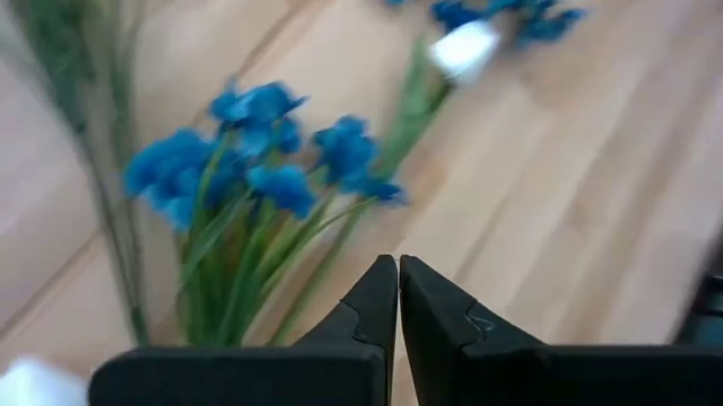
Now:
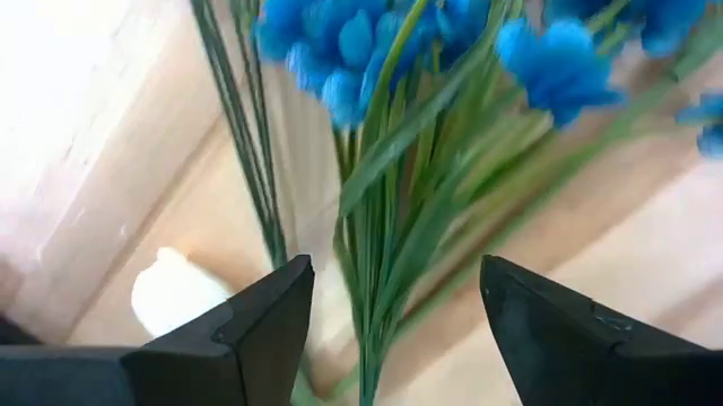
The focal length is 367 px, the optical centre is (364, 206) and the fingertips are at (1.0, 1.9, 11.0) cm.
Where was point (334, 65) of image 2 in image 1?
[175, 194]
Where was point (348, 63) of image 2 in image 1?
[183, 192]
